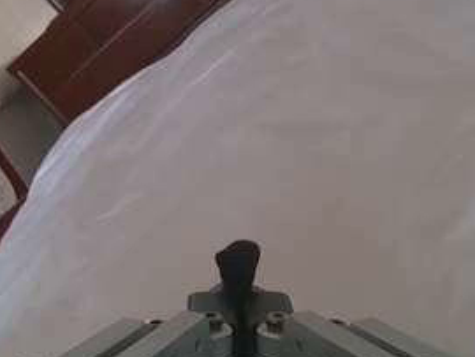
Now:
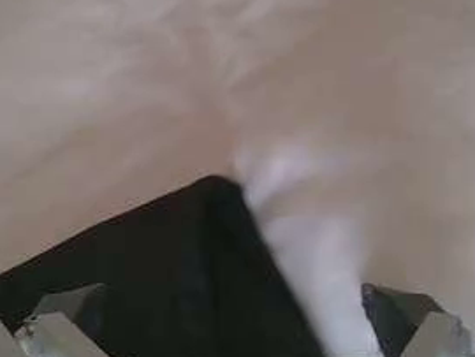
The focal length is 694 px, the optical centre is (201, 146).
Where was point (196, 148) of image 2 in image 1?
out of view
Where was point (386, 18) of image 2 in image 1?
out of view
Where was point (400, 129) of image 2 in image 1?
out of view
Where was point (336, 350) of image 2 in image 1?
out of view
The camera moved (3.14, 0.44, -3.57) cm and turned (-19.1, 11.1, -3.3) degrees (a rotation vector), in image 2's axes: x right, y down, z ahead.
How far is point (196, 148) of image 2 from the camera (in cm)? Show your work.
In image 1: out of view, so can't triangulate
Depth by eye ≈ 33.9 cm
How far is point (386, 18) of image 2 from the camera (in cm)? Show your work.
In image 1: out of view, so can't triangulate
Depth by eye ≈ 31.5 cm
